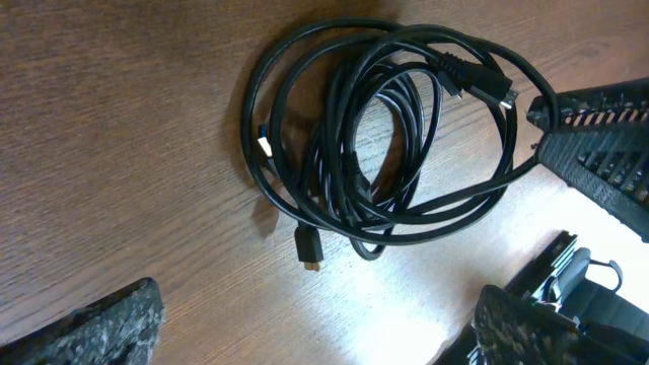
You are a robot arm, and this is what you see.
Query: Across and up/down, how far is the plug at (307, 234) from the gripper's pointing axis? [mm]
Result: left by 10 millimeters, down by 44 millimeters
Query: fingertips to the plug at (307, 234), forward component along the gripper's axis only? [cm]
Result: 9.5 centimeters
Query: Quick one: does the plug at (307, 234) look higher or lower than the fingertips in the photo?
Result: higher
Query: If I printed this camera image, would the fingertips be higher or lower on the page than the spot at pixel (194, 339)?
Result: higher
